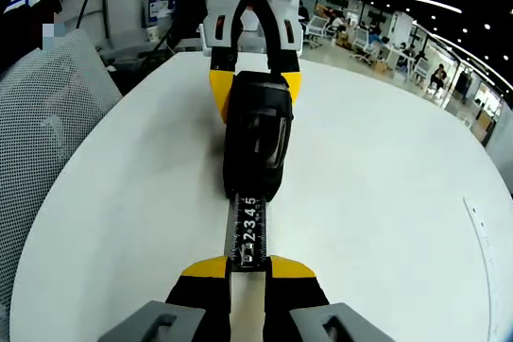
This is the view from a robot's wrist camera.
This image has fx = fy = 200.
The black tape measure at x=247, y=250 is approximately 22 millimeters in width.
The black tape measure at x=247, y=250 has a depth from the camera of 121 millimeters.
